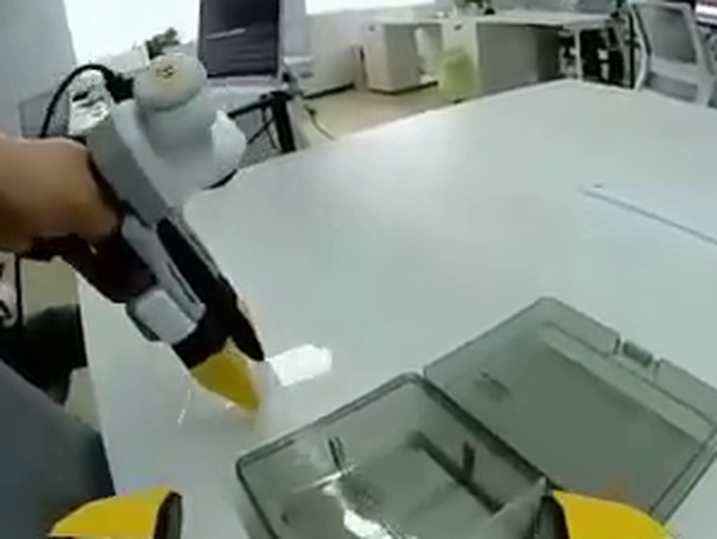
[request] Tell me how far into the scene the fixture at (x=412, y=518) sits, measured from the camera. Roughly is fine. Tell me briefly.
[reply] About 251 millimetres from the camera.
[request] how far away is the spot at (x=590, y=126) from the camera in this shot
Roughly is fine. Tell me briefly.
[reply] About 816 millimetres.
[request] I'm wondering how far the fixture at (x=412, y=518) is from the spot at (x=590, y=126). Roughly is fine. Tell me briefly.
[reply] It comes to 788 millimetres.
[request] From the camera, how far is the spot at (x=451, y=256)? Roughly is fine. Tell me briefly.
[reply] It's about 490 millimetres away.
